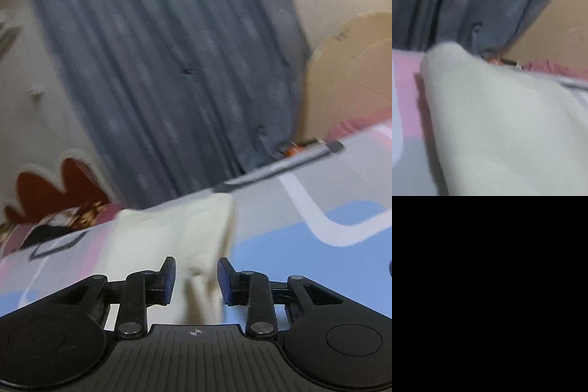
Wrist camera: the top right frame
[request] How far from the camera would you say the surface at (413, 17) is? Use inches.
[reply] 43.2
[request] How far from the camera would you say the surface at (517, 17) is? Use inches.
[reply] 45.4
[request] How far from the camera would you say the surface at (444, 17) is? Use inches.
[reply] 42.5
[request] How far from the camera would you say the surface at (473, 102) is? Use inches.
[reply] 8.6
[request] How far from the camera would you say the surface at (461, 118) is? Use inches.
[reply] 7.8
